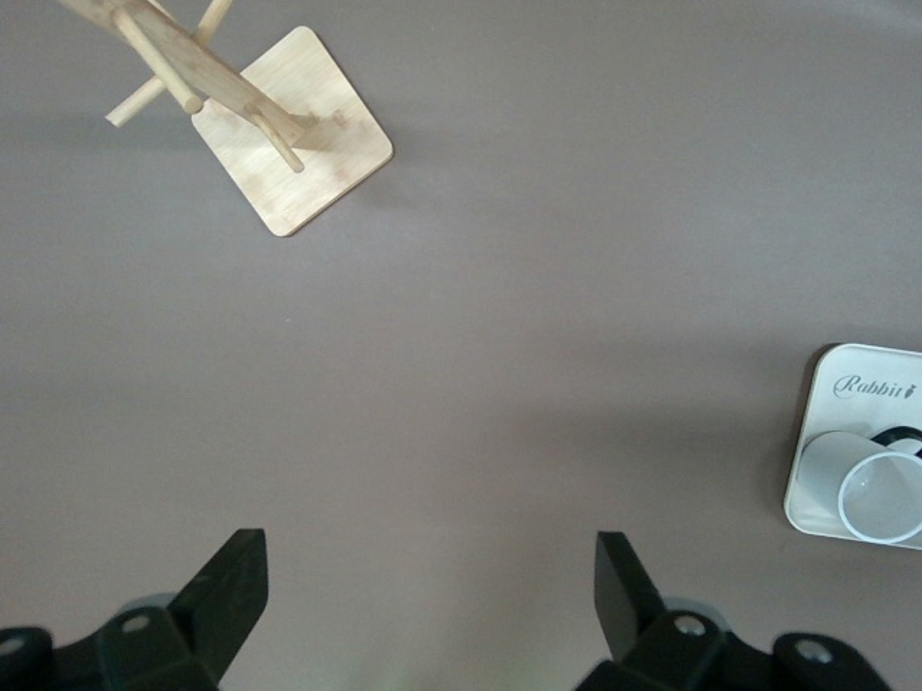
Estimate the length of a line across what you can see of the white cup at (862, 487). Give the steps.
Real span ≈ 8.9 cm
Edges: (848, 528), (878, 445)
Apparent span = sqrt((878 - 848)^2 + (528 - 445)^2) = 88 px
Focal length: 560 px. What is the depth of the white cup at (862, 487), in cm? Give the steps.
Depth = focal length * real span / apparent span = 560 * 8.9 / 88 = 56.6 cm
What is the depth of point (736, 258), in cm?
59.8
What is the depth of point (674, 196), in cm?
59.1
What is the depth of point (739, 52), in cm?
56.8
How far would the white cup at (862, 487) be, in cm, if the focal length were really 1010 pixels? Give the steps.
Depth = focal length * real span / apparent span = 1010 * 8.9 / 88 = 102.1 cm
